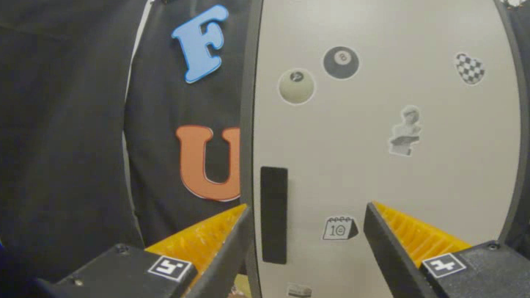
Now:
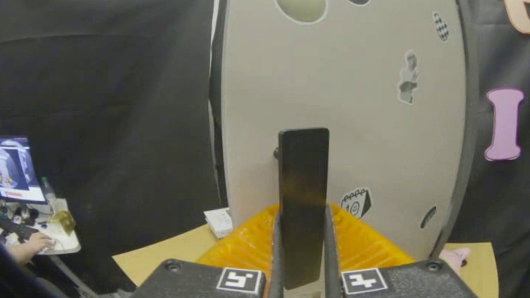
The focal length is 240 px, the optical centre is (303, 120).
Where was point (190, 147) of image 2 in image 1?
[99, 184]
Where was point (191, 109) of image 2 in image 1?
[100, 137]
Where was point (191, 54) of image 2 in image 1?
[105, 68]
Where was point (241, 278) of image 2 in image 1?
on the gripper
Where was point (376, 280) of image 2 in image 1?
on the gripper
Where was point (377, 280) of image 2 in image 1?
on the gripper
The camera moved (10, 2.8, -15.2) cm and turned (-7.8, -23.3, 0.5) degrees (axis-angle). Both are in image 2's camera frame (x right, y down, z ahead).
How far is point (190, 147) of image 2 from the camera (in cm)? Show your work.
Same point in image 1: (99, 184)
Lens distortion: too large to triangulate
Estimated depth ≈ 114.8 cm
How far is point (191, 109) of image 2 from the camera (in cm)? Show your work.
Same point in image 1: (100, 137)
Lens distortion: too large to triangulate
Estimated depth ≈ 115.4 cm
